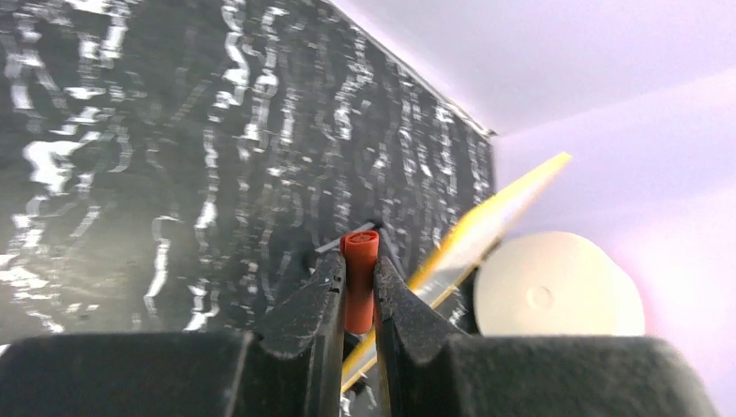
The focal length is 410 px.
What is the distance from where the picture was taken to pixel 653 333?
73.7cm

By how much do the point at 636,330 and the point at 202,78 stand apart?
733 millimetres

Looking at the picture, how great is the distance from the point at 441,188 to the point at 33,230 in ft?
1.993

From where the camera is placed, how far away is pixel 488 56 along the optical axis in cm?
74.7

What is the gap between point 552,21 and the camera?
66.5 centimetres

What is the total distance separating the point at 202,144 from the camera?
15.08 inches

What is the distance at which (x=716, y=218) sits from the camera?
0.723 meters

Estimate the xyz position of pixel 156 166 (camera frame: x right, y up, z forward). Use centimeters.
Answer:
(-18.2, 3.6, 34.4)

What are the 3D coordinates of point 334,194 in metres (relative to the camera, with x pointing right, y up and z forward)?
(-0.043, 0.018, 0.518)

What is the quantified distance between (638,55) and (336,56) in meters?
0.574

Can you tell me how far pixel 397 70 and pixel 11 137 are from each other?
0.561m

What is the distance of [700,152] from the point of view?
2.505ft

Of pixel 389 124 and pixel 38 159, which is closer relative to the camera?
pixel 38 159

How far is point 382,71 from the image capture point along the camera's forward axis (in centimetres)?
66.5

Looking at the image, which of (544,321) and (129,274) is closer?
(129,274)

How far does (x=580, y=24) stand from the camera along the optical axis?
67.2cm

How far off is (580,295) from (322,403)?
2.151 ft

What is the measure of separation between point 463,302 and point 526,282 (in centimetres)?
11.5

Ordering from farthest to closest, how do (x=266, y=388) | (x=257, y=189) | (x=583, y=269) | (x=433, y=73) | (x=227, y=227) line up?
(x=433, y=73) → (x=583, y=269) → (x=257, y=189) → (x=227, y=227) → (x=266, y=388)

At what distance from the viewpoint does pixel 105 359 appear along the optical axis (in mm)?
34

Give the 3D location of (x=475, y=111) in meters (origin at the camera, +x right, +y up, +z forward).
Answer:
(0.245, 0.221, 0.923)

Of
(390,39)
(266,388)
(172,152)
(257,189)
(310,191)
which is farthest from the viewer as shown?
(390,39)

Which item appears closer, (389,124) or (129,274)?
(129,274)
